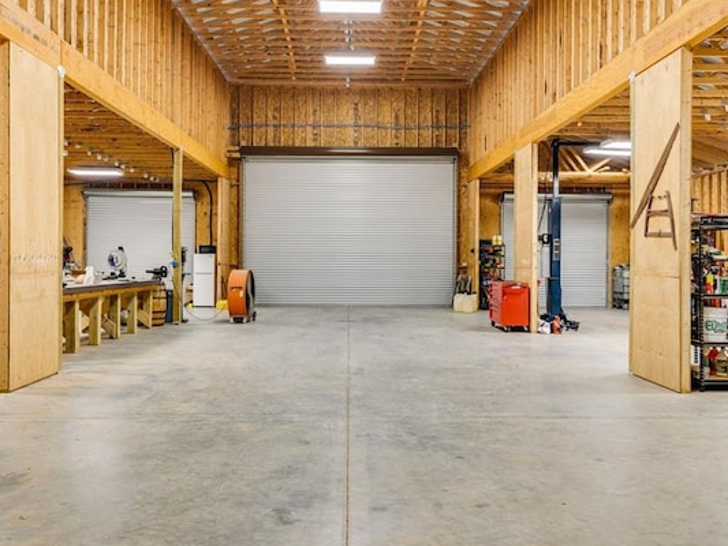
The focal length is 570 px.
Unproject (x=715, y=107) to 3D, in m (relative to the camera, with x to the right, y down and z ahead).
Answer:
(6.54, -3.09, 10.81)

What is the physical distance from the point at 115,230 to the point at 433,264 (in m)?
10.2

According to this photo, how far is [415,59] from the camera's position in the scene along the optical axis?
1477 centimetres

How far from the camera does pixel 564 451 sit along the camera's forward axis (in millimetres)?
3908

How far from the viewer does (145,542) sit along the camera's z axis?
2.55 meters

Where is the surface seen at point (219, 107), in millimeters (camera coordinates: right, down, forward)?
(-4018, -4601, 15827)

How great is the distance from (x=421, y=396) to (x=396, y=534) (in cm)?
292

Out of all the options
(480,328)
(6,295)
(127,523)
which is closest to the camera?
(127,523)

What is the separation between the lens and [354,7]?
9.68m

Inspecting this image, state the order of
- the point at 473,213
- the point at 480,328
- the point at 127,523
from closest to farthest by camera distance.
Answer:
the point at 127,523, the point at 480,328, the point at 473,213

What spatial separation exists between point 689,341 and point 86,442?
5612 millimetres

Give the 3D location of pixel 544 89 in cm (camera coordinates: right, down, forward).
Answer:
(328, -334, 1050)

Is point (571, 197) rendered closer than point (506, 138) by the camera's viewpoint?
No

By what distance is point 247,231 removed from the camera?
16.9 meters

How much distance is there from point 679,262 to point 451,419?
308cm

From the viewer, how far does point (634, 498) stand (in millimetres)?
3113

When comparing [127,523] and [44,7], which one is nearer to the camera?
[127,523]

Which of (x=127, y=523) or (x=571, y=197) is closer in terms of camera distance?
(x=127, y=523)

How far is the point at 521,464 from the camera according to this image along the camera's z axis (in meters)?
3.63

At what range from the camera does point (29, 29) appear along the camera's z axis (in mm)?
6039

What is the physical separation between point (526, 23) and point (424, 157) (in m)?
5.83

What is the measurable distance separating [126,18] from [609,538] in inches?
382

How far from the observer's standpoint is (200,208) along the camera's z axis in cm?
1846
